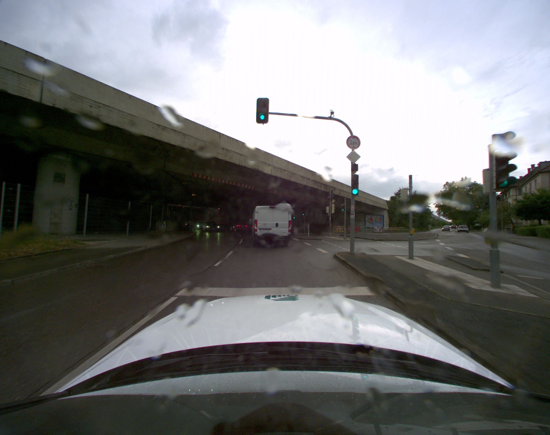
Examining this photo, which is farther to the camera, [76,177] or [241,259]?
[76,177]

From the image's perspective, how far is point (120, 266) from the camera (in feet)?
21.1

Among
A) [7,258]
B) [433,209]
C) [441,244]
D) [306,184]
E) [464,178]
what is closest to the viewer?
[7,258]

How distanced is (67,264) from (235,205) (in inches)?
1197

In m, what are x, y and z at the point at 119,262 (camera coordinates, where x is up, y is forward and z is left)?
(-1.56, 6.98, 5.41)

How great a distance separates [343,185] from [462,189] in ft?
214

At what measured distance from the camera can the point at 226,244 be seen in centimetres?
1206

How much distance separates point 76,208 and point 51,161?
2.52m

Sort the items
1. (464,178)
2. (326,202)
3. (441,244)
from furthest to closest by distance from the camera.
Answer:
1. (464,178)
2. (326,202)
3. (441,244)

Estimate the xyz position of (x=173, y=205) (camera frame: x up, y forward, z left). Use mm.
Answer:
(2260, 44013, 22477)

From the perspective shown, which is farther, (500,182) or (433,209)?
(433,209)

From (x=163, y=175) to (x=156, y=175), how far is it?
1.52 feet

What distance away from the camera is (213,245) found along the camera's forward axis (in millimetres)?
11289

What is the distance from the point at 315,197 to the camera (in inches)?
1064

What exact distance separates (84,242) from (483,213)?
75.3 m

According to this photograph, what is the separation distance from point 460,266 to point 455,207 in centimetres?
7951

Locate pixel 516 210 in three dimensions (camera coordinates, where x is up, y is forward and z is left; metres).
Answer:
(0.75, 25.95, -29.94)

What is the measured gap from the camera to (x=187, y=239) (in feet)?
46.9

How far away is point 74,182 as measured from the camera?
1120cm

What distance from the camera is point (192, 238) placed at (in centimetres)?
1591

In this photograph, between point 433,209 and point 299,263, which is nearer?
point 299,263

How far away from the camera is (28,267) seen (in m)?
5.63

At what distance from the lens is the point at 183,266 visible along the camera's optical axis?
21.4 ft
